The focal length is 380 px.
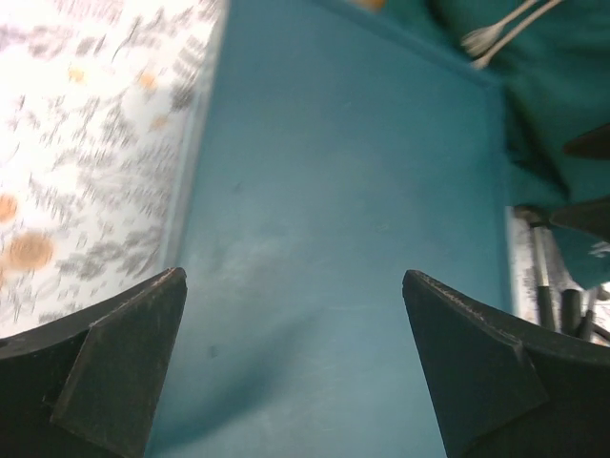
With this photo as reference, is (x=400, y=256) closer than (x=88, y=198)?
Yes

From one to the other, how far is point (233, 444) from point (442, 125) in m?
0.244

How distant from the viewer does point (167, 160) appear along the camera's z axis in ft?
1.121

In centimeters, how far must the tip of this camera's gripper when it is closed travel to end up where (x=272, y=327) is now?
4.6

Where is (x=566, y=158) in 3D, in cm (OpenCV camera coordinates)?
(33.0, -9.0, 45.3)

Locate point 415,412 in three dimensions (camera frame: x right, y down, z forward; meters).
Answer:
(0.065, 0.100, 0.205)

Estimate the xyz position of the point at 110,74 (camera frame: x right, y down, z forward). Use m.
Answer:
(-0.171, -0.144, 0.337)

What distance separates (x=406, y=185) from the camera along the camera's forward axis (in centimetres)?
24.4

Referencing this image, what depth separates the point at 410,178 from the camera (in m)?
0.247

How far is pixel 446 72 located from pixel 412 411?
9.62 inches

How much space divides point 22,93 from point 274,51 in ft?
0.738

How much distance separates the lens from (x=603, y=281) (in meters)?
0.508

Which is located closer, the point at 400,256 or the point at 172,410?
the point at 172,410

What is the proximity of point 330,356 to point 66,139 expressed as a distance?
278 mm

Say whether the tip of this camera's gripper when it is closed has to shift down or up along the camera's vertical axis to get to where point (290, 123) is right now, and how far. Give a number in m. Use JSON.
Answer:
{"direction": "up", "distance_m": 0.081}

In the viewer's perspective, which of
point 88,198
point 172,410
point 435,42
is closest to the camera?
point 172,410

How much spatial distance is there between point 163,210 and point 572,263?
53.3 cm

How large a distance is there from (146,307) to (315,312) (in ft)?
0.331

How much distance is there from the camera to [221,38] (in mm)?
212

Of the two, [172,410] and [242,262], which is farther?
[242,262]

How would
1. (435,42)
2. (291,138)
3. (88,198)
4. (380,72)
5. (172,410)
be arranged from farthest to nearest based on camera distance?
1. (435,42)
2. (88,198)
3. (380,72)
4. (291,138)
5. (172,410)

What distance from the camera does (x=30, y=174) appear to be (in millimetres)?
292

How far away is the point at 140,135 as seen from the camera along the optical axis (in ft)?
1.103

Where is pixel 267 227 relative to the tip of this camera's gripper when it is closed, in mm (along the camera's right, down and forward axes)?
(-14, -21, 46)

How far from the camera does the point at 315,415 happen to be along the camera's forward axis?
18.2 cm

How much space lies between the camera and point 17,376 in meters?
0.062

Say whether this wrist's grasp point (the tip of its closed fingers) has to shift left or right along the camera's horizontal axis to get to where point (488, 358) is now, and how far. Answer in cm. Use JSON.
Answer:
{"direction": "right", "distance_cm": 4.5}
